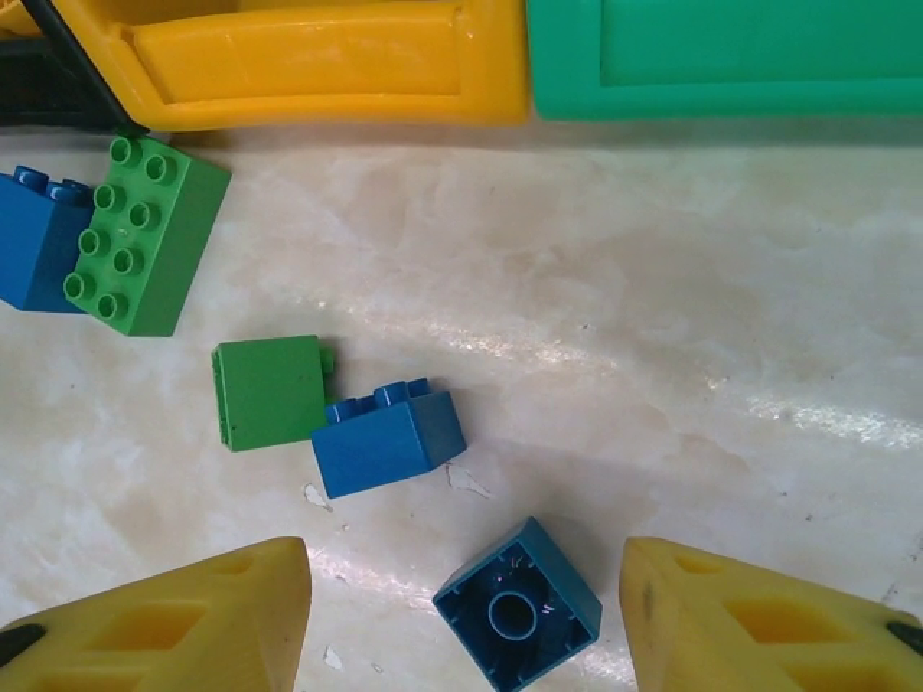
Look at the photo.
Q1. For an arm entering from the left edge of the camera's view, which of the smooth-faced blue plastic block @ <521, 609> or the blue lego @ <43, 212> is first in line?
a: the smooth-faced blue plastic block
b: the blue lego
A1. b

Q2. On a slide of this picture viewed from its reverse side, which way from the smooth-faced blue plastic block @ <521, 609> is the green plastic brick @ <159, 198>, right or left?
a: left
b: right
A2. b

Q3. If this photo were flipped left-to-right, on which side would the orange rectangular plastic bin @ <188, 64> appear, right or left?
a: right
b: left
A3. a

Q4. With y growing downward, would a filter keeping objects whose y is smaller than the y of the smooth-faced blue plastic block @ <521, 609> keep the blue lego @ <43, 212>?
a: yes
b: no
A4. a

